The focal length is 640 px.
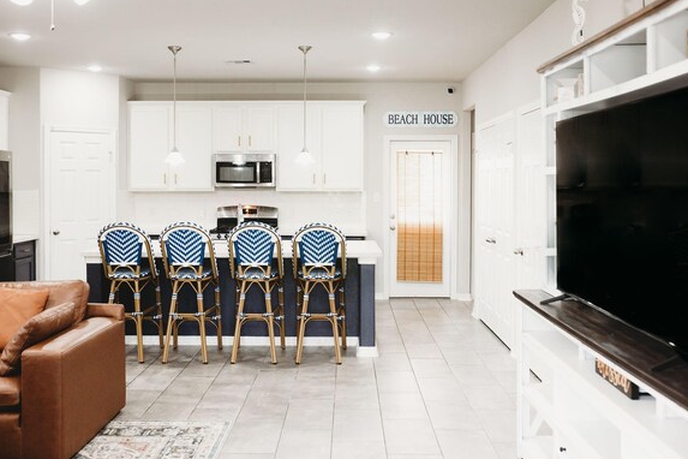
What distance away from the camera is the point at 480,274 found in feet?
22.2

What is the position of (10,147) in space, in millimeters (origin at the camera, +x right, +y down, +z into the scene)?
(-3583, -883, 6809)

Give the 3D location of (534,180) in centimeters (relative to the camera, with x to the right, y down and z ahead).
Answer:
(143, -36, 479)

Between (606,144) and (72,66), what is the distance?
5931 mm

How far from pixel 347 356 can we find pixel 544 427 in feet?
7.07

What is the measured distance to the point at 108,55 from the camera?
6.27 metres

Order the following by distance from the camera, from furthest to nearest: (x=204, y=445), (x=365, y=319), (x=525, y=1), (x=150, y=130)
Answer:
(x=150, y=130) → (x=365, y=319) → (x=525, y=1) → (x=204, y=445)

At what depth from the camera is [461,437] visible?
3.55 meters

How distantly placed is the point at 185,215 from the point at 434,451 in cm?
529

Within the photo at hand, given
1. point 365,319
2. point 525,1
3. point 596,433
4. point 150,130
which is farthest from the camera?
point 150,130

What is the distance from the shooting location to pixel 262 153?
757 centimetres

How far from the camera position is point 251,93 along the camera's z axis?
25.8ft

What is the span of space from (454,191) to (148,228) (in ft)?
12.4

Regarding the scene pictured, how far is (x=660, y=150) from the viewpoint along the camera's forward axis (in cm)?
214

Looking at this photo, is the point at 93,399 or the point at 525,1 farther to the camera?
the point at 525,1

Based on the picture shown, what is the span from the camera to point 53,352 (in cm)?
307

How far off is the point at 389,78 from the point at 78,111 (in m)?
3.58

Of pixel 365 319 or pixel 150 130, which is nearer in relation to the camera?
pixel 365 319

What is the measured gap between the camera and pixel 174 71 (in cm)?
687

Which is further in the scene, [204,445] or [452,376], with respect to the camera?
[452,376]

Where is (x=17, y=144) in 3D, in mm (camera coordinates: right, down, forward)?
(-3510, -910, 6817)

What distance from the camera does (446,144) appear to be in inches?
314

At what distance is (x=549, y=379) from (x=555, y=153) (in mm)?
1188
